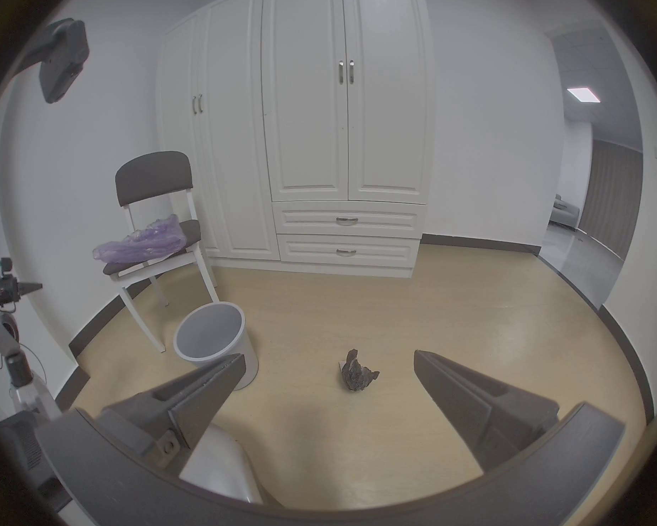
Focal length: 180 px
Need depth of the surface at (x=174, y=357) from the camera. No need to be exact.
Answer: 23 in
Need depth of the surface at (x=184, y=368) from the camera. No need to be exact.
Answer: 22 in
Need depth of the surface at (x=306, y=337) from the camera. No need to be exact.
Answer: 28 in
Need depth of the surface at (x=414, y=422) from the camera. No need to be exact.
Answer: 16 in
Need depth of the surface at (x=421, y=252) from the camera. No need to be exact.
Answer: 53 in
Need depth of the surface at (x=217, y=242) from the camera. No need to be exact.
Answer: 44 in
